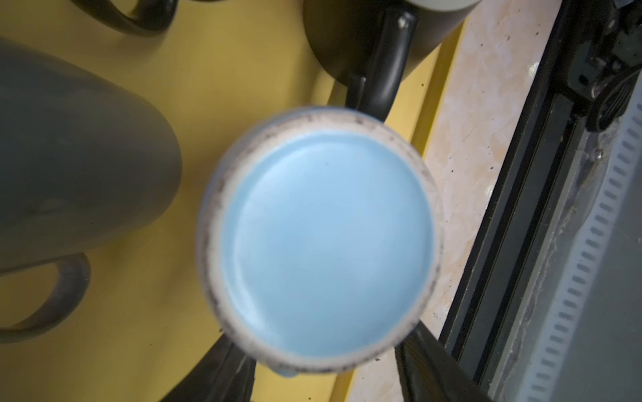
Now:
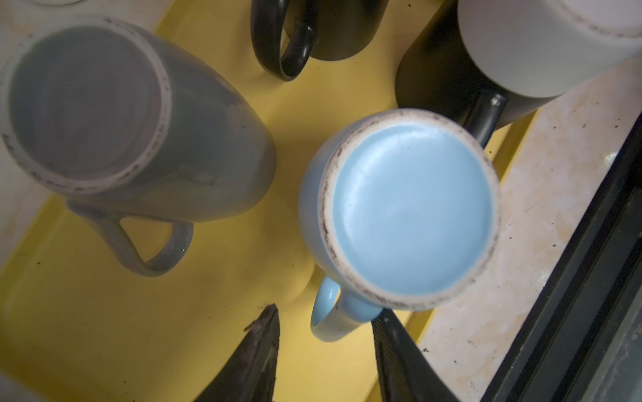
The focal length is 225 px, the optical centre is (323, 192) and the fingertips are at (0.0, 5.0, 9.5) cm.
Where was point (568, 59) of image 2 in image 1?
out of view
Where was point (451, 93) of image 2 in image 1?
[356, 22]
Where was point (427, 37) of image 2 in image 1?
out of view
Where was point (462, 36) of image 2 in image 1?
out of view
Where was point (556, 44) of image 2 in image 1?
out of view
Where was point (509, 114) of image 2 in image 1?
[426, 35]
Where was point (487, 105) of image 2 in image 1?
[394, 28]
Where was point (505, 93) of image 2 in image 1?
[414, 9]
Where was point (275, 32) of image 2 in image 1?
out of view
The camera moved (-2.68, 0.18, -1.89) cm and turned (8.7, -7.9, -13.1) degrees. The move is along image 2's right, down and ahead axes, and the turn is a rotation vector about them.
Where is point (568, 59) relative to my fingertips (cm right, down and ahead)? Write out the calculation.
Match in image 1: out of view, so can't triangulate
Estimated depth ≈ 8.5 cm
Right of the camera ≈ 9.4 cm
Down from the camera ≈ -4.7 cm
From the fingertips = (right, down, depth) - fingertips = (9.4, -4.7, 8.5) - (0.0, 5.0, 9.5) = (9.4, -9.7, -1.0) cm
Between the fingers? no
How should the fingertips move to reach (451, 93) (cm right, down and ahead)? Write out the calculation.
Match in image 1: (356, 22)
Lens distortion: small
Corrected for the turn = (356, 22) rotated by (-8.7, 7.9, 13.1) degrees = (416, 79)
Disparity in x = 416 - 451 = -35 px
Pixels from centre = 416 - 323 = 93 px
Depth = (focal length * move right - pixels from centre * move ahead) / disparity = (225 * (-2.68) - 93 * (-1.89)) / (-35) = (-603 - (-175.77)) / (-35) = -427.23 / (-35) = 12.2 cm
Right of the camera ≈ 7.0 cm
Down from the camera ≈ -5.0 cm
From the fingertips = (right, down, depth) - fingertips = (7.0, -5.0, 12.2) - (0.0, 5.0, 9.5) = (7.0, -10.0, 2.7) cm
Between the fingers? no
